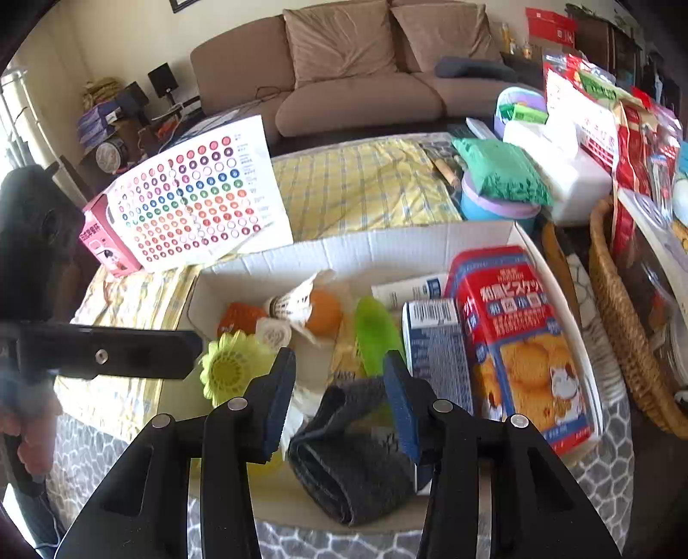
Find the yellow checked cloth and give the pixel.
x=361, y=181
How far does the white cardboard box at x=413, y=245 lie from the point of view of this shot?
about 223 millimetres
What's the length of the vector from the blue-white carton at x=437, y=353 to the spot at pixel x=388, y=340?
about 48 millimetres
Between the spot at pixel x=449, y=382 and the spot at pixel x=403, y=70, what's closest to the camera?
the spot at pixel x=449, y=382
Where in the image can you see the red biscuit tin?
x=520, y=340
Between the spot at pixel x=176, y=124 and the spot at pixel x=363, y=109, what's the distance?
about 1012 millimetres
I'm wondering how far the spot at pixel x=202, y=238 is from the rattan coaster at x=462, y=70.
There isn't a rattan coaster in this view.
